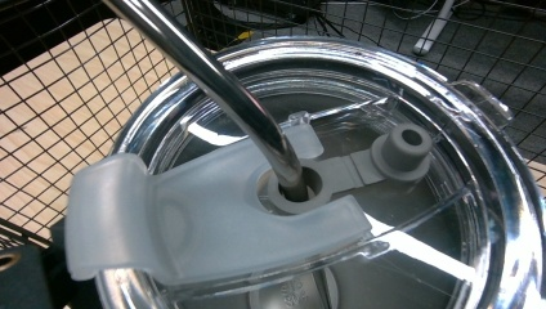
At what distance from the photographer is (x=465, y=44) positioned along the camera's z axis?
1.391 metres

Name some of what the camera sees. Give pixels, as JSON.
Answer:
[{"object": "lid", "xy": [398, 218]}]

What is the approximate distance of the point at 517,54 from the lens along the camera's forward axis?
4.426ft
